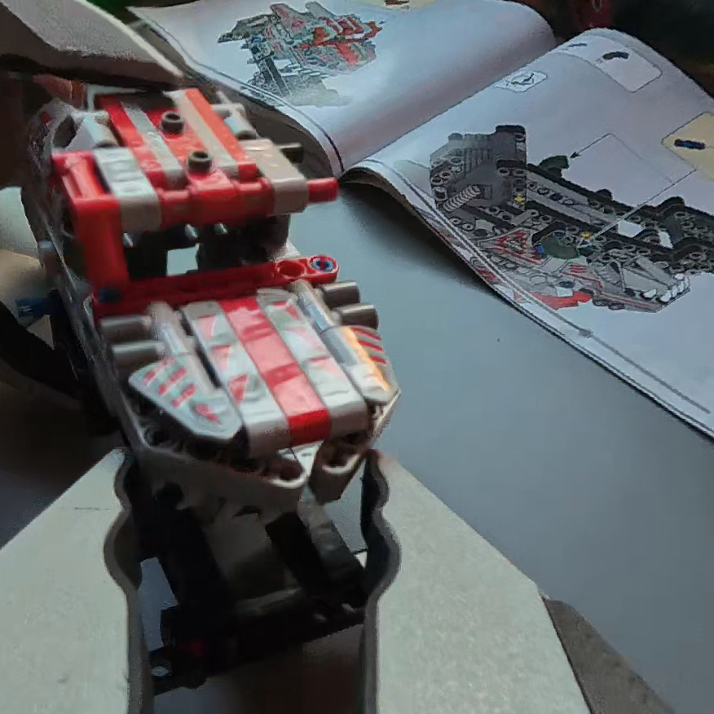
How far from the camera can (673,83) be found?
0.32 m

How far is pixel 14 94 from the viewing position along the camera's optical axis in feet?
0.71

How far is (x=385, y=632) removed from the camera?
83mm

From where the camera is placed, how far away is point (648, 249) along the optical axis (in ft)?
0.87

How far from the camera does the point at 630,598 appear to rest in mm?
173

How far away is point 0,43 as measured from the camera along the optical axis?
158mm

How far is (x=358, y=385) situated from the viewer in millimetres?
124

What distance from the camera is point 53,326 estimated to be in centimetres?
18.0

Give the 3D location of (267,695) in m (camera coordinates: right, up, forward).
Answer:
(-0.023, -0.088, 0.153)

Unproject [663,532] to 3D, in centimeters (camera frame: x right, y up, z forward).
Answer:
(8.1, -5.0, 18.7)

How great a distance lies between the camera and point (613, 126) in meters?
0.30
